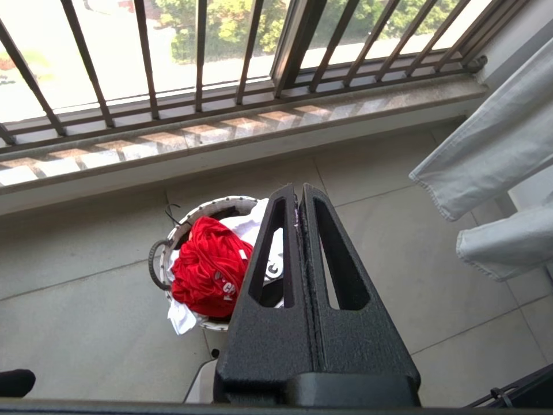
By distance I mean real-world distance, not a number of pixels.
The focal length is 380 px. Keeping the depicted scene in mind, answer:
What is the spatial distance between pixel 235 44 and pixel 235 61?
7.0 cm

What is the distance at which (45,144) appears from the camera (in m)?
1.040

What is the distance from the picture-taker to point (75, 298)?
121.8 cm

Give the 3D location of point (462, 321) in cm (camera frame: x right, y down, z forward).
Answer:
(74.1, 45.5, 150.3)

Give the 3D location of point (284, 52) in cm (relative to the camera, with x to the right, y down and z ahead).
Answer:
(2.2, -45.2, 109.3)

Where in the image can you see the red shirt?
[205,265]

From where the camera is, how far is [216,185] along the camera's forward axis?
1460 millimetres

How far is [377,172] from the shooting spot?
5.398 ft

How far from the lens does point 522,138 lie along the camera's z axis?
2.688 ft

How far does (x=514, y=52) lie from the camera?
1.358 meters

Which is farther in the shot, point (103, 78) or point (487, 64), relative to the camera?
point (487, 64)

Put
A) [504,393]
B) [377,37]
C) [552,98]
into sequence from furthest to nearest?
1. [377,37]
2. [552,98]
3. [504,393]

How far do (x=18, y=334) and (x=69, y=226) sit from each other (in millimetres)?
375

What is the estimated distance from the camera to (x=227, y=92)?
116.4 centimetres

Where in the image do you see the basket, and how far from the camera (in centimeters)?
(184,228), 103.5 centimeters

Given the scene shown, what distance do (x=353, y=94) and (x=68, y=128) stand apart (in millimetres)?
955

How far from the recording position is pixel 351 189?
1589 mm

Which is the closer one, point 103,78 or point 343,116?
point 103,78

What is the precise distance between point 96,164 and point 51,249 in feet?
1.275
